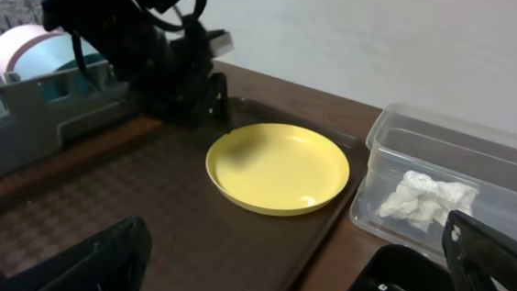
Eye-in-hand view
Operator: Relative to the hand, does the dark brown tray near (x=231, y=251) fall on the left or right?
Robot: Left.
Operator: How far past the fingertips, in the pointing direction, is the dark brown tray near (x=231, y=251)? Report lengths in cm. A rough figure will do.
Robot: 14 cm.
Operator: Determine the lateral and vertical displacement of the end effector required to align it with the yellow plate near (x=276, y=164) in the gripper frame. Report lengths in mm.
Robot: Left: 21 mm, down: 141 mm.
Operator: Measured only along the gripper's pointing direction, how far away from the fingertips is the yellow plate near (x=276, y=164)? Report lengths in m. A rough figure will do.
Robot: 0.28 m.
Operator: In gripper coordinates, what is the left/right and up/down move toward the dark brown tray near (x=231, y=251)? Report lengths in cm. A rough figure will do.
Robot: Left: 6 cm, down: 15 cm.
